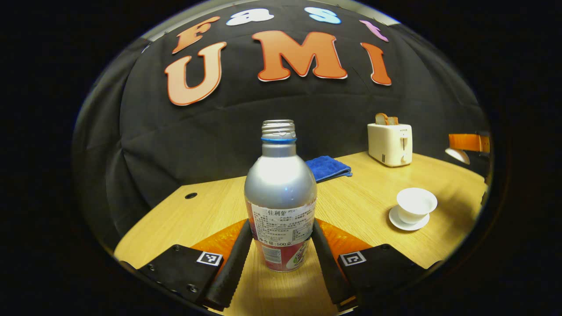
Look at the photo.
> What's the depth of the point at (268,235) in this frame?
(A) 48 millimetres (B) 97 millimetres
B
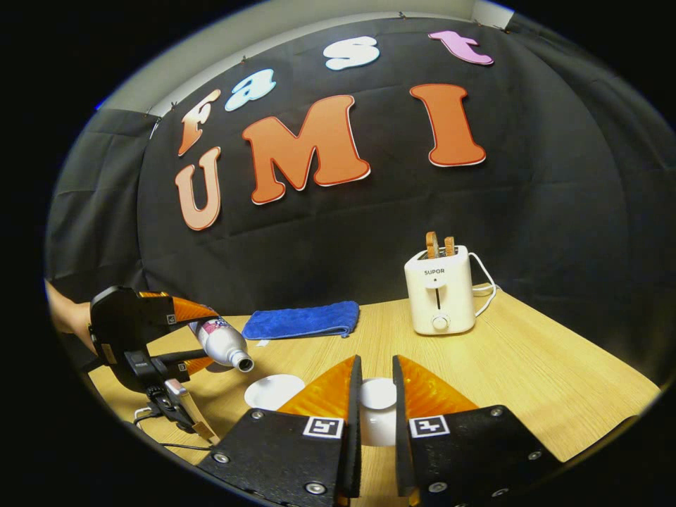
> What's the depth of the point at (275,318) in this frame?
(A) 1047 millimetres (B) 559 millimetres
B
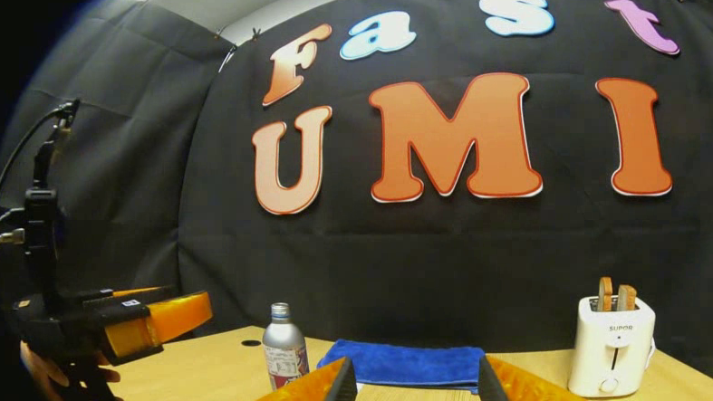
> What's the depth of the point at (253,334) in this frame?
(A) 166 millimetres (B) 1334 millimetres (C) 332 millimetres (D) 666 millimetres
D
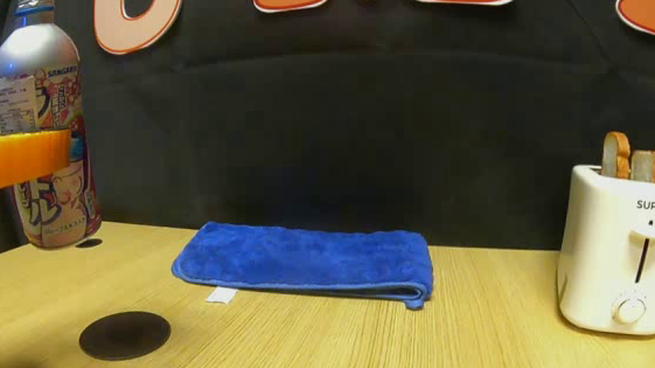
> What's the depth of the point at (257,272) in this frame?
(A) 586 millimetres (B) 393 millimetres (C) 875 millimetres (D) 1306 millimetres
B
